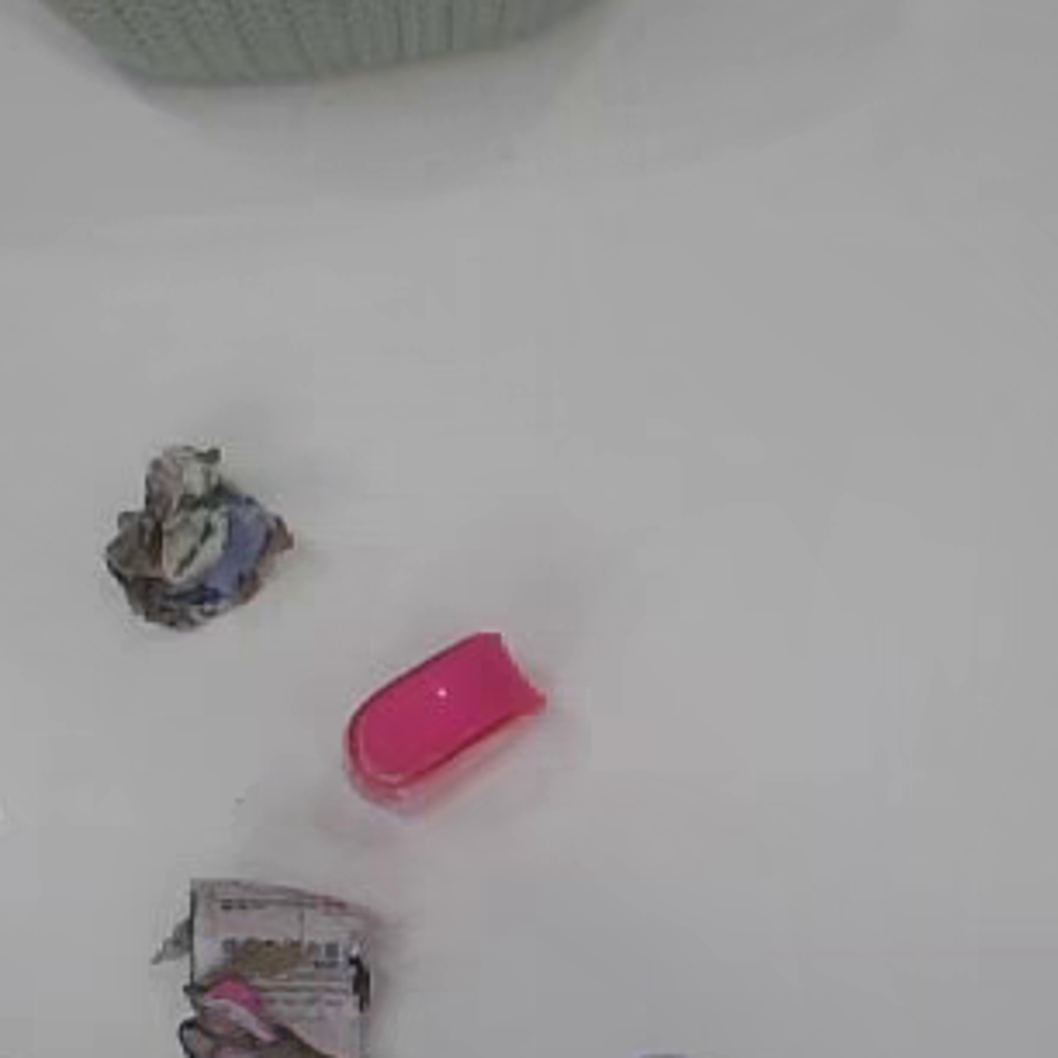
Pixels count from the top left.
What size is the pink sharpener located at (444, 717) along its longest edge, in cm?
About 3.9cm.
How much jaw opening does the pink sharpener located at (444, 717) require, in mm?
About 21mm.
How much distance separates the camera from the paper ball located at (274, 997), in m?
About 0.315m.
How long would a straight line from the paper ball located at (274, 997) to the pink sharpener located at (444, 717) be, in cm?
About 6.1cm.
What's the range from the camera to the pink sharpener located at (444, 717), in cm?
About 31.3cm.
